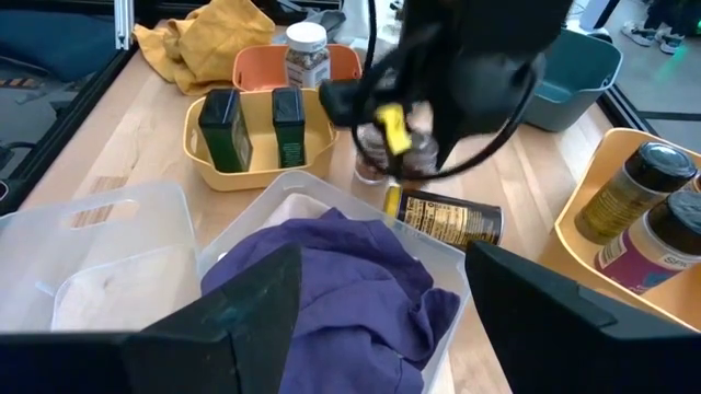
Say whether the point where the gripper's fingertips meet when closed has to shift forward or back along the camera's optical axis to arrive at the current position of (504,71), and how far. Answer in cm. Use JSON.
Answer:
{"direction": "forward", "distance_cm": 10.5}

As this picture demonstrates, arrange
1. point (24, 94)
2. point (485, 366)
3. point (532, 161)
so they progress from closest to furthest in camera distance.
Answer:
point (485, 366)
point (532, 161)
point (24, 94)

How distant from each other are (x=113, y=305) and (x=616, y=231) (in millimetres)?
472

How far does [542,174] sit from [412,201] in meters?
0.20

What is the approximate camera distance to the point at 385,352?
0.705 ft

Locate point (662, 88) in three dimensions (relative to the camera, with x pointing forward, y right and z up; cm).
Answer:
(243.6, 217.1, 75.2)

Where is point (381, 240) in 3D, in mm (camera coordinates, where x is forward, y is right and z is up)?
(280, 26, -34)

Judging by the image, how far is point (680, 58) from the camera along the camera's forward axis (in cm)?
271.2

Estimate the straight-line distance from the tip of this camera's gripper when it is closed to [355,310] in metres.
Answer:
0.13

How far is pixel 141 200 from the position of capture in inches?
14.69

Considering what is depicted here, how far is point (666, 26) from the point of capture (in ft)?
9.59

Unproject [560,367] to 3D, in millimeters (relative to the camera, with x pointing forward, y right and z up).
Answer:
(66, 39, -32)

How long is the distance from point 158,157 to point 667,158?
0.51 metres

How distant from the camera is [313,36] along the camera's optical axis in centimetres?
39.3

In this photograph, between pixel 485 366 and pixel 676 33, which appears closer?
pixel 485 366

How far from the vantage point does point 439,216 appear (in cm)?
32.6

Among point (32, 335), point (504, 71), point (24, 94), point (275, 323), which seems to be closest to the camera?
point (32, 335)

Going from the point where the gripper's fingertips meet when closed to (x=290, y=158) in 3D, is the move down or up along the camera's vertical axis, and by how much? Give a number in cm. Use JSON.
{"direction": "up", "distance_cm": 5.9}

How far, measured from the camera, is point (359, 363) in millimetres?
210

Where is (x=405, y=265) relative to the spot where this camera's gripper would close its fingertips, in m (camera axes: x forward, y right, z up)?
(0.172, 0.035, -0.036)

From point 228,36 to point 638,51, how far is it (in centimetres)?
345.4

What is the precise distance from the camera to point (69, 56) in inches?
38.84

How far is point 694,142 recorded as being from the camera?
2096 millimetres

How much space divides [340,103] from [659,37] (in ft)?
12.54

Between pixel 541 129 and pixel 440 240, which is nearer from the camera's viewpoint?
pixel 440 240

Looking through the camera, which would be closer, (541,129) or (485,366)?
(485,366)

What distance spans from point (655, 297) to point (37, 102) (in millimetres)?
1496
